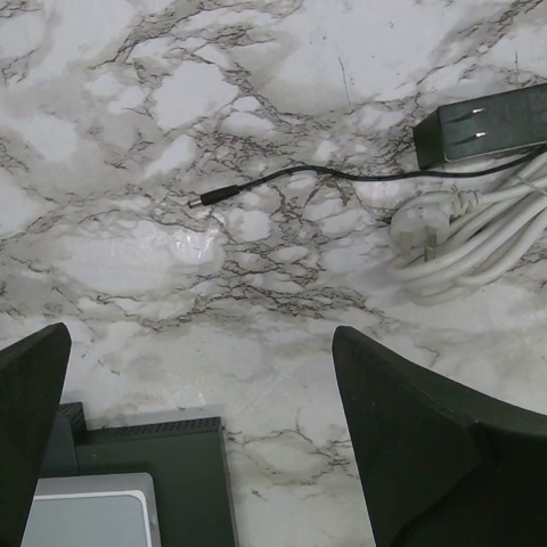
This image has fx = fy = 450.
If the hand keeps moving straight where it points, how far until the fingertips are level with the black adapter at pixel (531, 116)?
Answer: 14.8 cm
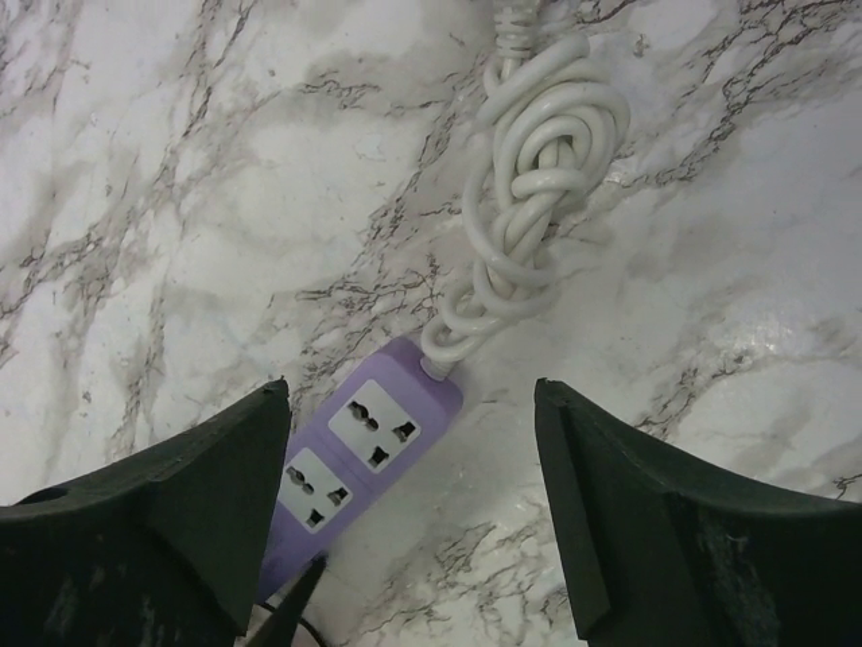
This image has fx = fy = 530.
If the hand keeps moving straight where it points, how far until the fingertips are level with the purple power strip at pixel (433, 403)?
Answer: 5.1 cm
